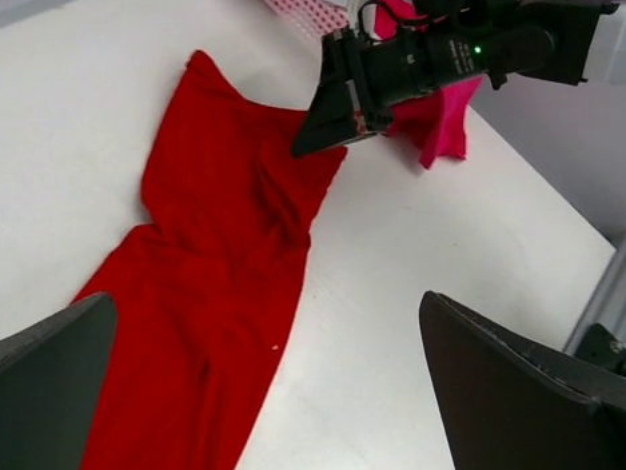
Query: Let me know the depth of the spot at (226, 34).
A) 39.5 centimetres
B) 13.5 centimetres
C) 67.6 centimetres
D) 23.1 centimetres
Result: C)
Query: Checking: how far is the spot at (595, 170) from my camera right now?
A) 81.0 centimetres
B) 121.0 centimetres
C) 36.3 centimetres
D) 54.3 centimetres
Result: A)
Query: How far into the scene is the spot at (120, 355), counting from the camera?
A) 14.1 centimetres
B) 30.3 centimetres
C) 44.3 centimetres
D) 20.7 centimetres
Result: C)
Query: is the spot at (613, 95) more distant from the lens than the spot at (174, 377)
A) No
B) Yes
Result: B)
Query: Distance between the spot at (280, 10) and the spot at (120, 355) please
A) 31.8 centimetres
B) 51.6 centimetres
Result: B)
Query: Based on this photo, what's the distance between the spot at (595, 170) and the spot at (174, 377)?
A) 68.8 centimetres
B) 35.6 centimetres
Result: A)
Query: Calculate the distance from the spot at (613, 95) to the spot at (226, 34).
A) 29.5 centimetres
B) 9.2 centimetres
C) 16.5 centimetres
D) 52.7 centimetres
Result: D)
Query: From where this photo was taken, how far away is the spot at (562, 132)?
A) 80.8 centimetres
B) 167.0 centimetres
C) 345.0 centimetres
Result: A)
